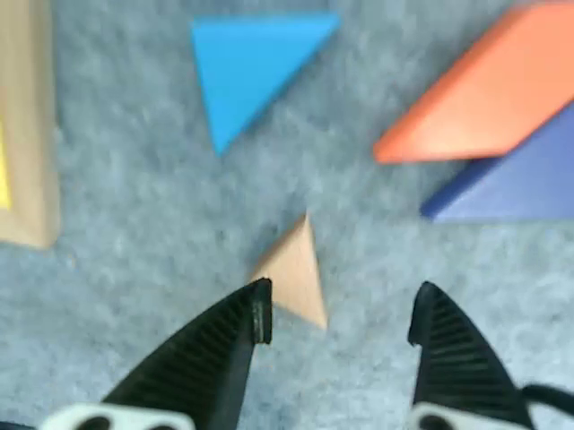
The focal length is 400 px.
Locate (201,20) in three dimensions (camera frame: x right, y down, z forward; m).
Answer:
(-0.023, -0.047, 0.099)

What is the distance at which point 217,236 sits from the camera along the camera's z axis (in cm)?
13.4

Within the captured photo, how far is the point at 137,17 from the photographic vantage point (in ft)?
0.33

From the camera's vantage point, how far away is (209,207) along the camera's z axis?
0.13m

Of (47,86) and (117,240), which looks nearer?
(47,86)

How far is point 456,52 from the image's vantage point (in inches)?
3.93

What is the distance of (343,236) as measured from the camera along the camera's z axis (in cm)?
13.2

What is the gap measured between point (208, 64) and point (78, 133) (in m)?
0.05

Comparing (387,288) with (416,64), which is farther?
(387,288)

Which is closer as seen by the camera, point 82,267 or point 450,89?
point 450,89

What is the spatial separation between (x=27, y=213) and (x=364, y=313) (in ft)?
0.38

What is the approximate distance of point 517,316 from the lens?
0.488ft

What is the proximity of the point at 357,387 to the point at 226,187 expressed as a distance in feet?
0.36

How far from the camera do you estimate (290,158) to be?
0.385 ft

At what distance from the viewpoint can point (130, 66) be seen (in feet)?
0.35

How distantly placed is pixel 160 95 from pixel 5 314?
11.9cm

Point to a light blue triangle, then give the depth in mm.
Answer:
(252,63), 95 mm

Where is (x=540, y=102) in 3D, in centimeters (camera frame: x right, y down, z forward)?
(5.8, -2.7, 9.7)

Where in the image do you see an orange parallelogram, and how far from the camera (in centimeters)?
(489, 90), 9.5 centimeters

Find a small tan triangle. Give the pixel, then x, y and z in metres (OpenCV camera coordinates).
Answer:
(295, 270), at (-0.001, 0.018, 0.129)
